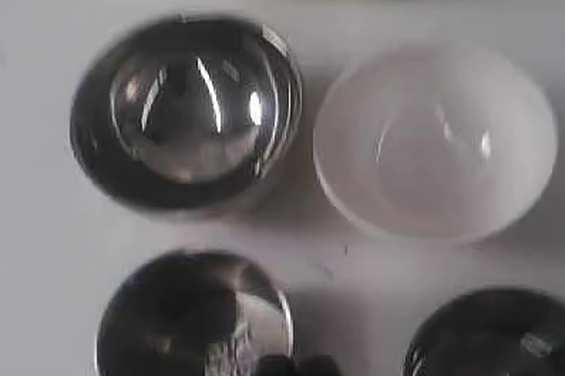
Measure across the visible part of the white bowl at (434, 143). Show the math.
Real span ≈ 10.1 cm
Edge pixels: (425, 238), (445, 45)
Apparent span = √((445 − 425)² + (238 − 45)²) = 194 px
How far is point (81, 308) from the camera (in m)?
0.398
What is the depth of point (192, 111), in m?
0.360
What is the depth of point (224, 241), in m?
0.404
